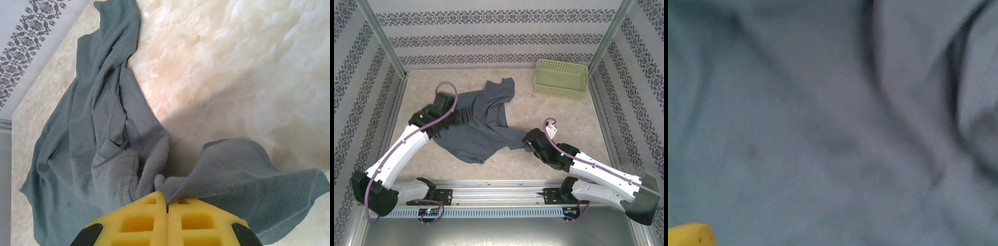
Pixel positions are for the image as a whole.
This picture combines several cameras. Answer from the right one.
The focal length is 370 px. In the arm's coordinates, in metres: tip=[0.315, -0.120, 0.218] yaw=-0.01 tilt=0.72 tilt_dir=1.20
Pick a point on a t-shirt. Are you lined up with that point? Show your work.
T-shirt: pixel (820, 119)
Where the gripper would land if lowered straight down: (802, 207)
Error right in the image ≈ 0.010 m
Error up in the image ≈ 0.070 m
Image right, in the arm's axes = (cos(yaw), sin(yaw)) = (cos(-0.01), sin(-0.01)) = (1.000, -0.010)
Image up, in the arm's axes = (-sin(yaw), cos(yaw)) = (0.010, 1.000)
Move = error right * image right + error up * image up = 0.010 * (1.000, -0.010) + 0.070 * (0.010, 1.000) = (0.011, 0.070) m
Goal = tip + move = (0.315, -0.120) + (0.011, 0.070) = (0.326, -0.050) m
Length of the move = sqrt(0.011^2 + 0.070^2) = 0.071 m
Lined up (within 0.02 m)? 0.071 >= 0.02, so no
